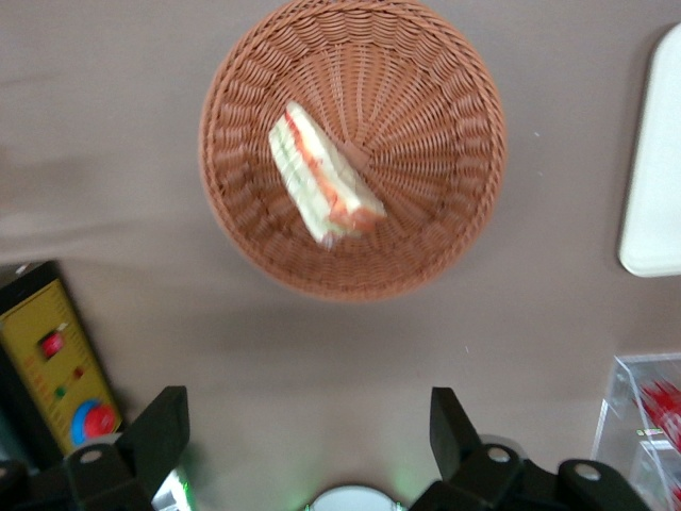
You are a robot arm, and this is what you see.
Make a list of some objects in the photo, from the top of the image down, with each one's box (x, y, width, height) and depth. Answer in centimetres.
1. brown wicker basket: [199, 0, 306, 301], 40.9 cm
2. white plastic tray: [619, 24, 62, 253], 47.3 cm
3. wrapped sandwich: [269, 102, 117, 146], 34.2 cm
4. yellow control box: [0, 263, 122, 193], 47.8 cm
5. clear acrylic box: [593, 353, 88, 158], 58.8 cm

